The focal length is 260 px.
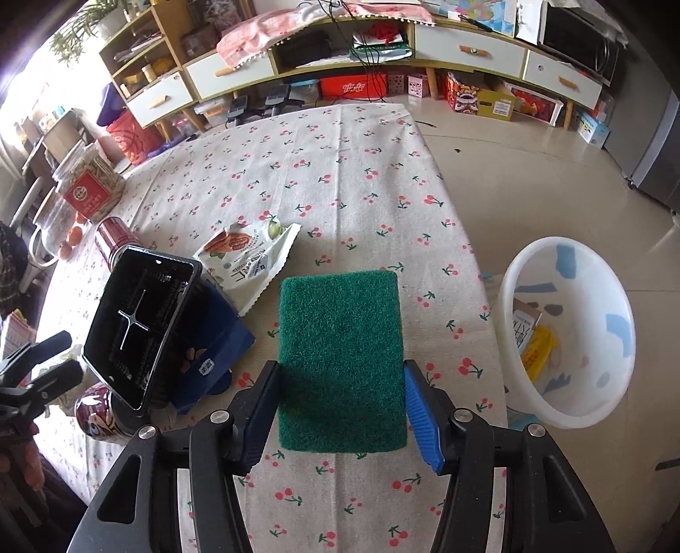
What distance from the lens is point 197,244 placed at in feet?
0.77

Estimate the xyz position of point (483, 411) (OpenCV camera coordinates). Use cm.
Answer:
(9.5, 7.5, 14.6)

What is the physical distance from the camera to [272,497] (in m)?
0.14

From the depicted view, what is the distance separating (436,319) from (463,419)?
11.1cm

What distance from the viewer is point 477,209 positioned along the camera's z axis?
1.900 ft

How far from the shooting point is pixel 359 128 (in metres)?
0.27

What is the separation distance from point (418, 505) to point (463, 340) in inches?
4.64

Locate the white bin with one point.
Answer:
(570, 332)

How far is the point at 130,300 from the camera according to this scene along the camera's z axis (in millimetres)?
162

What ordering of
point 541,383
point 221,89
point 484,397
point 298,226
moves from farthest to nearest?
point 221,89
point 541,383
point 298,226
point 484,397

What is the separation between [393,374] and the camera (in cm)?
11.0

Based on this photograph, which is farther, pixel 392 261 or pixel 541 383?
pixel 541 383

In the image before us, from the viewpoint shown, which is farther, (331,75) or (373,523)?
(331,75)

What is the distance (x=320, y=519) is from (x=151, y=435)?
0.13m

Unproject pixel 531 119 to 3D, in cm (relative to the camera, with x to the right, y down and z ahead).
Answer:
(89.7, -85.0, 76.2)

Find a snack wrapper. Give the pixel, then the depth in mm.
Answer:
[251,259], 201 mm

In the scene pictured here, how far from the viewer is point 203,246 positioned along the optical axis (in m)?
0.21

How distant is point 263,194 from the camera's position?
0.24m

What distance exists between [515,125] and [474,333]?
3.760ft
